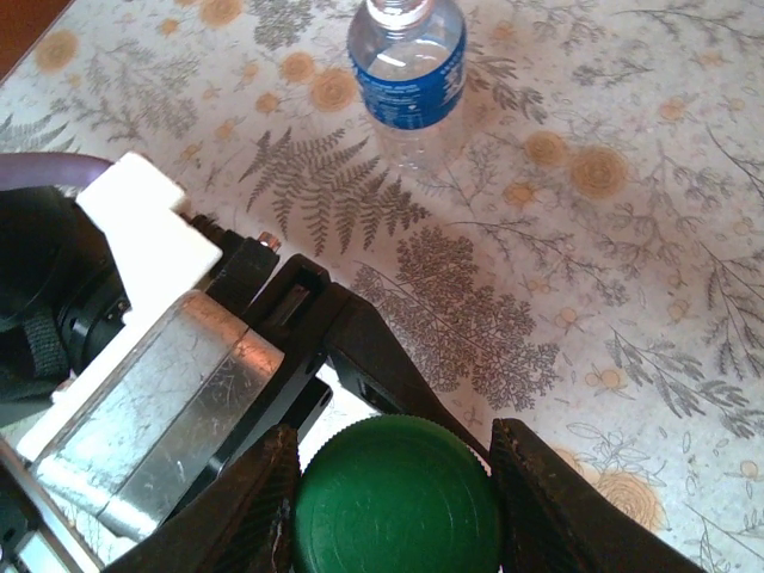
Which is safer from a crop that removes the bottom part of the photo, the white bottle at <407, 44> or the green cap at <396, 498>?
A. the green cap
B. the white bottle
B. the white bottle
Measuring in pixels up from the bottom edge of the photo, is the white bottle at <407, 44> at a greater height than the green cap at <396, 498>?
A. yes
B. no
A. yes
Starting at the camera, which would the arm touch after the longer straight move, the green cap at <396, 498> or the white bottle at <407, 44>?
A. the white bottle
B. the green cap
A. the white bottle
